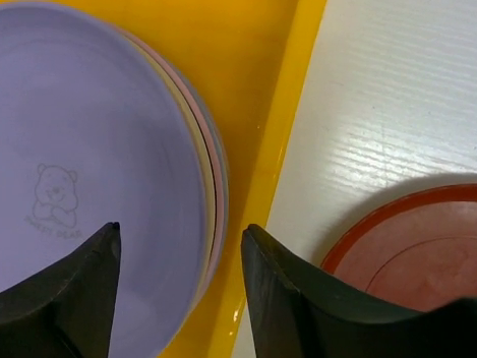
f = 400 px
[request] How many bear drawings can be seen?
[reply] Just one.
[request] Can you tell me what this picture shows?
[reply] Two dark gripper fingers reach over a yellow container holding a stack of plates with a pale purple one on top, while a reddish-brown dish sits on a pale surface to the right.
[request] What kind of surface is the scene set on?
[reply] It is a smooth, pale grey or white surface, with a yellow tray or bin on part of it.
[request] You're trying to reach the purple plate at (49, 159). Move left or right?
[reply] Left, as far as I can tell.
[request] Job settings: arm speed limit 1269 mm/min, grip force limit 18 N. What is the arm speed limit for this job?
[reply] The arm speed limit is 1269 mm/min.
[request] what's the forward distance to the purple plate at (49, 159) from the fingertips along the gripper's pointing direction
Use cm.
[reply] 7.6 cm.
